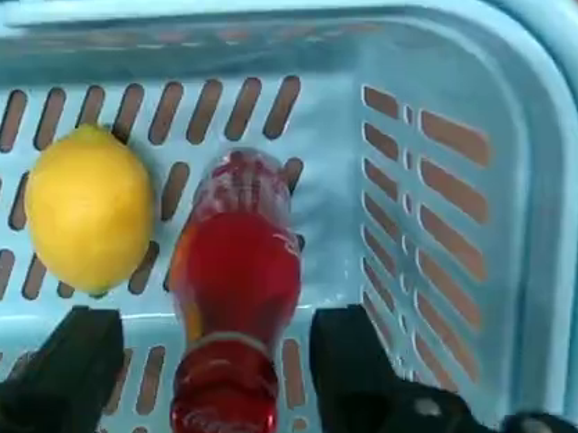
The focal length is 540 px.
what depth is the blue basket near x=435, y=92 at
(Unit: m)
~0.188 meters
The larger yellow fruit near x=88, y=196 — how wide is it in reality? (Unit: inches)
~2.9 inches
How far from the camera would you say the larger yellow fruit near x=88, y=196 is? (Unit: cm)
~25.8 centimeters
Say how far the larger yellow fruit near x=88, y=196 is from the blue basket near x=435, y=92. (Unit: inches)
~6.5 inches
